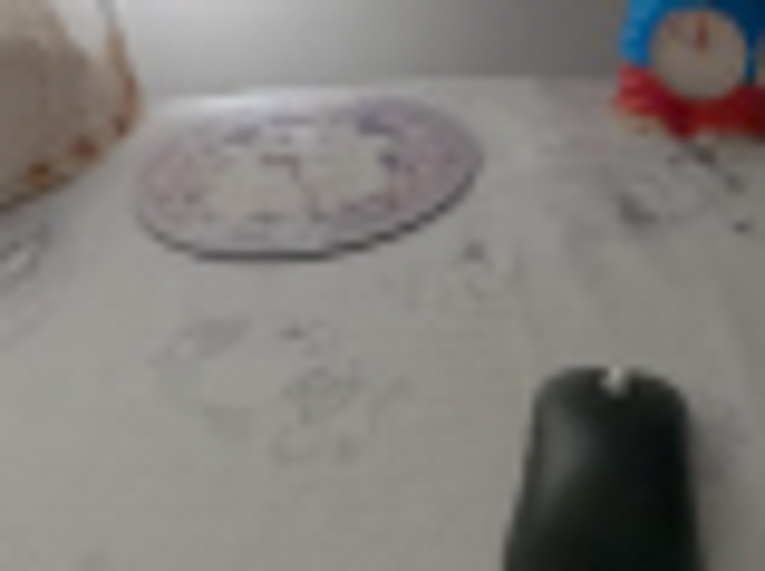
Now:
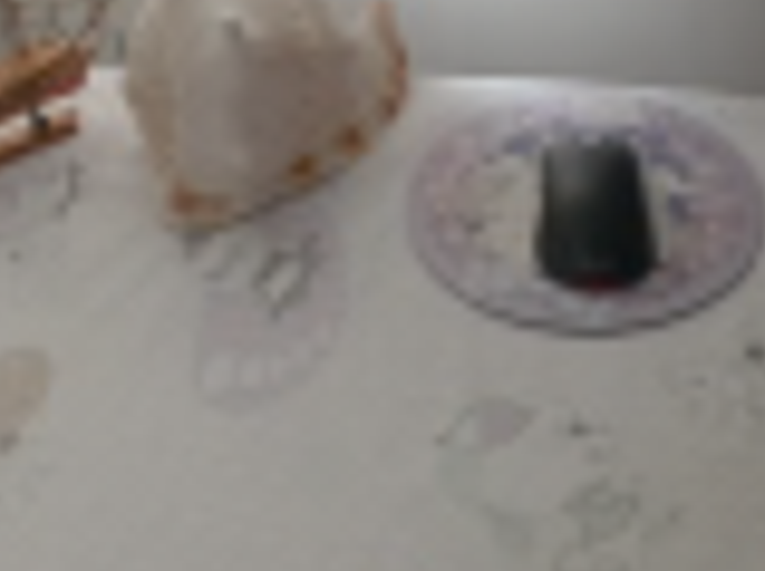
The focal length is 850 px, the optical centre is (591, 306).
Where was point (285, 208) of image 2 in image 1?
[23, 207]
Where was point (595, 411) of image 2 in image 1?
[312, 315]
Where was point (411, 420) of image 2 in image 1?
[129, 347]
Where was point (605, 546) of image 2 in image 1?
[327, 423]
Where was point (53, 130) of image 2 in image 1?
out of view
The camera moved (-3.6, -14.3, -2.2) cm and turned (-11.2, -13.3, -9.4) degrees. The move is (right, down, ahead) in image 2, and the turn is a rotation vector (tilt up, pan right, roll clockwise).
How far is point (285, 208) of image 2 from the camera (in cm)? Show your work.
In image 1: (23, 207)
Lens distortion: too large to triangulate
Depth ~ 51.9 cm
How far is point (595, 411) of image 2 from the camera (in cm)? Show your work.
In image 1: (312, 315)
Lens distortion: too large to triangulate
Depth ~ 43.0 cm
